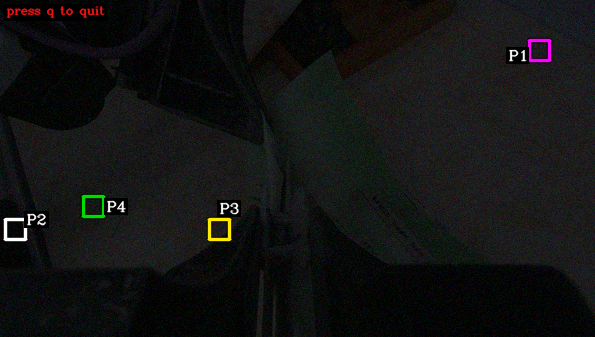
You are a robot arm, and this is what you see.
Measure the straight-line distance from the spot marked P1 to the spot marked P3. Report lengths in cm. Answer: 48.0 cm
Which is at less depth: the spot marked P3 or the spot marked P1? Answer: the spot marked P3
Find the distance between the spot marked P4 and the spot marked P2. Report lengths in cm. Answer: 9.3 cm
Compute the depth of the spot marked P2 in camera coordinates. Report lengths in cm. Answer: 36.9 cm
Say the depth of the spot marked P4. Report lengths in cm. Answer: 38.1 cm
